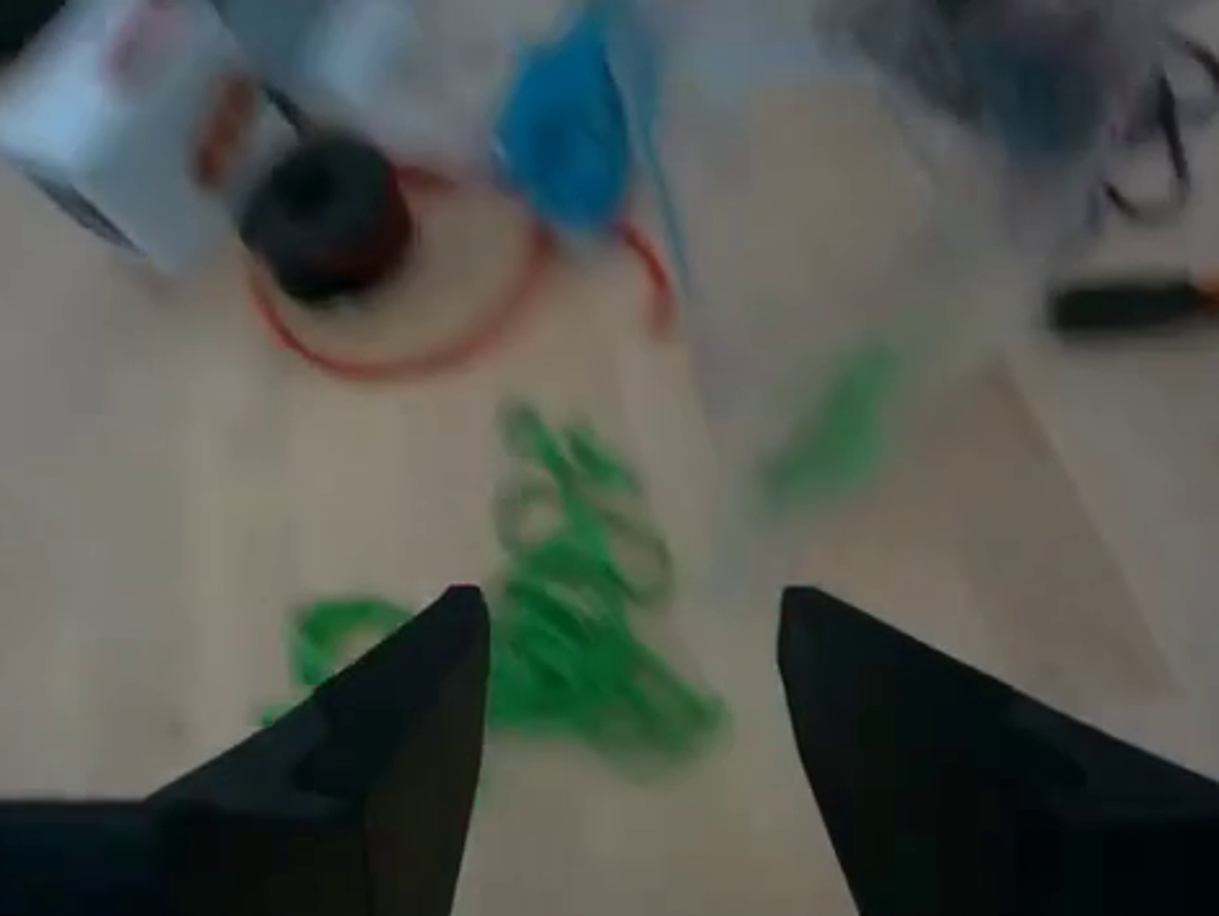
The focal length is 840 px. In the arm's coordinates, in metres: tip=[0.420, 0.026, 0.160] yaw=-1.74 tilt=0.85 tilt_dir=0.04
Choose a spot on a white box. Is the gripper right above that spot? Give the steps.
White box: at (133, 118)
Going straight down, the gripper lands at: (726, 782)
Gap right in the image ≈ -0.206 m
Gap up in the image ≈ 0.243 m
Image right, in the arm's axes = (cos(yaw), sin(yaw)) = (cos(-1.74), sin(-1.74)) = (-0.168, -0.986)
Image up, in the arm's axes = (-sin(yaw), cos(yaw)) = (0.986, -0.168)
Move = gap right × image right + gap up × image up = -0.206 × (-0.168, -0.986) + 0.243 × (0.986, -0.168) = (0.274, 0.162) m
Target = tip + move = (0.420, 0.026) + (0.274, 0.162) = (0.694, 0.188) m
Length of the move = √(0.274² + 0.162²) = 0.318 m
Lined up (within 0.02 m)? 0.318 ≥ 0.02, so no
